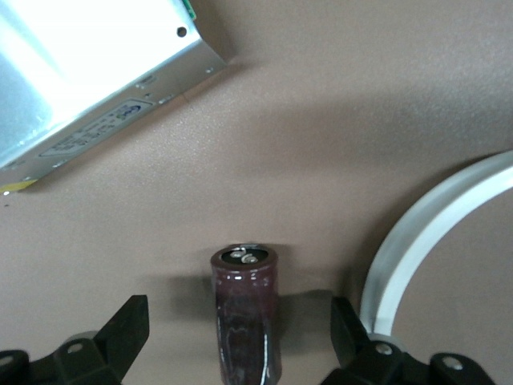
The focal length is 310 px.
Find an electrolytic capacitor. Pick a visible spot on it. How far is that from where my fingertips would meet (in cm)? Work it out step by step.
Where the fingertips would meet: at (239, 313), depth ≈ 16.4 cm
Electrolytic capacitor: at (244, 278), depth ≈ 13.1 cm
Forward = object depth - fingertip depth = 13.1 - 16.4 = -3.3 cm
Right of the fingertips ≈ 0.4 cm
Down from the fingertips ≈ -2.7 cm
Total distance = √(forward² + right² + down²) = √((-3.3)² + 0.4² + (-2.7)²) = 4.3 cm
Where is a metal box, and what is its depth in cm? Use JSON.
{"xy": [88, 66], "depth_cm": 10.6}
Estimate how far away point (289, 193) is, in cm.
14.5
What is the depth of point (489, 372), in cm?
15.1
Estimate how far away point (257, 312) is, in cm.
13.5
